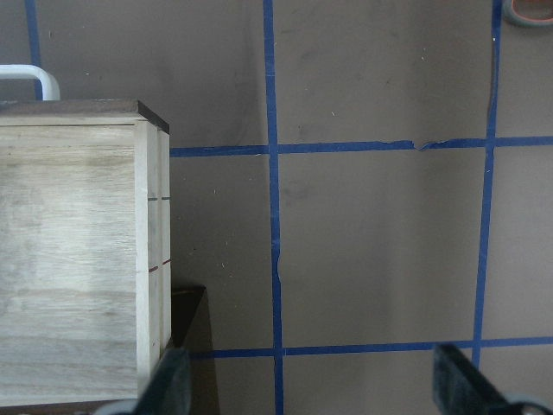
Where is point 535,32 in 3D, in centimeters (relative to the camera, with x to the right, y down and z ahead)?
(27.1, -18.6, 41.8)

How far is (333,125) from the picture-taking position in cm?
43.2

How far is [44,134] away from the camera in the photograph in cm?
31.2

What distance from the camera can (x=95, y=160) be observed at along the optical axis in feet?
1.089

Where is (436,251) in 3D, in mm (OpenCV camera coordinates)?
(182, 48, 459)

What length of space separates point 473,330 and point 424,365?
7.2 centimetres

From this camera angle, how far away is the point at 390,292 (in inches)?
18.35

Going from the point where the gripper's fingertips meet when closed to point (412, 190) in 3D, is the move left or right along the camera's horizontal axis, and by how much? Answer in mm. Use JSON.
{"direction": "right", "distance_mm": 138}

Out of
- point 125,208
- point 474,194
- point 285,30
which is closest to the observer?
point 125,208

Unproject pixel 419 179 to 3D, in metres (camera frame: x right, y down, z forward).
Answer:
(0.157, -0.033, 0.444)

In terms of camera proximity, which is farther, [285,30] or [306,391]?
[306,391]

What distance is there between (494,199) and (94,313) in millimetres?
424

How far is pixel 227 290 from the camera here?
1.517 feet

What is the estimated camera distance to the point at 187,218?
17.60 inches

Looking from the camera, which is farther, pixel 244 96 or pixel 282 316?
pixel 282 316

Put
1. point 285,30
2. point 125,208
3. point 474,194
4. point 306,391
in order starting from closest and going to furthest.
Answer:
point 125,208 → point 285,30 → point 474,194 → point 306,391

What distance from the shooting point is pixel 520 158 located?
442mm

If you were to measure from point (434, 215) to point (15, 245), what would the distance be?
412mm

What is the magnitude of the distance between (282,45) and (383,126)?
0.447 feet

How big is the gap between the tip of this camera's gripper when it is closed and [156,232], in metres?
0.183

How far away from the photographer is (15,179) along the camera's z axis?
332mm

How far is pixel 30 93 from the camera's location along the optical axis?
1.380ft

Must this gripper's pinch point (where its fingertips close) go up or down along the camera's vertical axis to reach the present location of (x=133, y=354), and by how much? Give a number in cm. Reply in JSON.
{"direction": "down", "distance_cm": 6.5}

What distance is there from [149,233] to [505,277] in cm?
40.4

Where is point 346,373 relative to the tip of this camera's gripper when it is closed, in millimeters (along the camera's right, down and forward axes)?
(70, 140, 323)

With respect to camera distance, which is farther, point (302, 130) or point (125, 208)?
point (302, 130)
